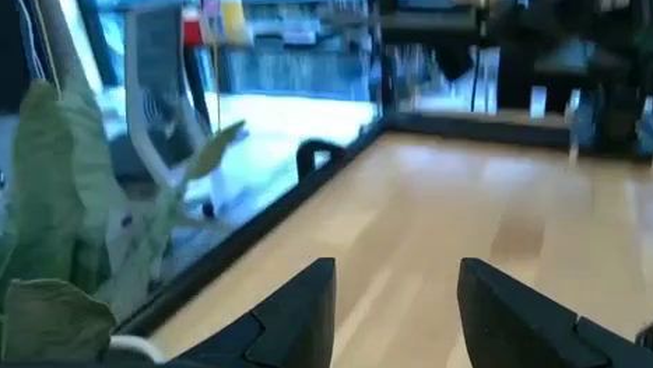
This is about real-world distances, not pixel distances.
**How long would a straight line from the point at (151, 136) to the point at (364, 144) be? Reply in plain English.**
The actual distance between the point at (151, 136) and the point at (364, 144) is close to 1.121 meters.

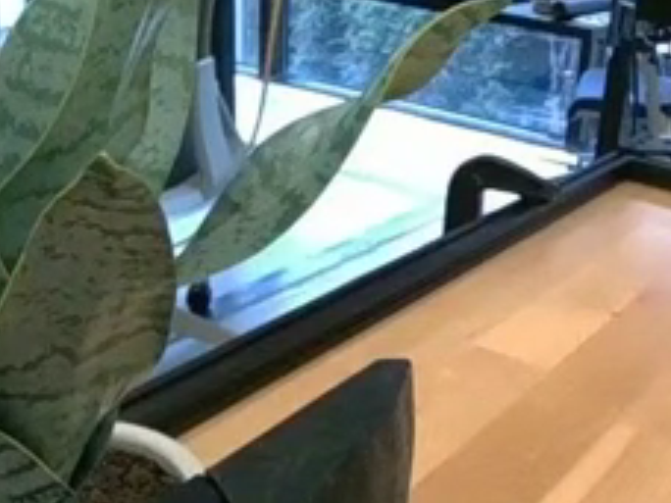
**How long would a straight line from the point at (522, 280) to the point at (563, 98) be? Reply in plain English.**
The actual distance between the point at (522, 280) and the point at (563, 98) is close to 2.942 meters.

